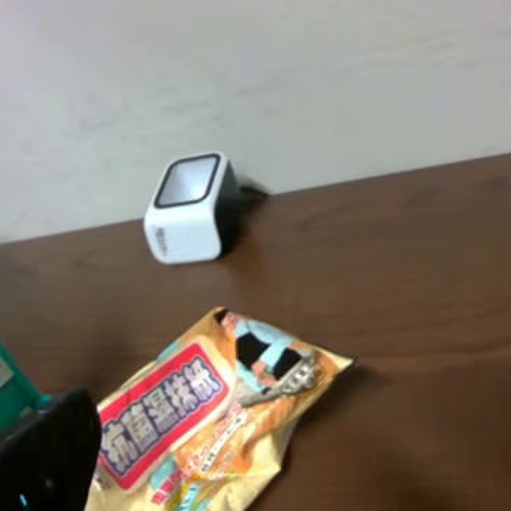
To back off from the yellow wipes packet, should the gripper slide right or left?

right

How must the yellow wipes packet at [202, 413] translate in the camera frame (left/right, up/down, forward/back) to arrive where the white barcode scanner at [195, 206] is? Report lengths in centimeters. Count right and down and forward as positive.

(-6.9, -14.3, +23.4)

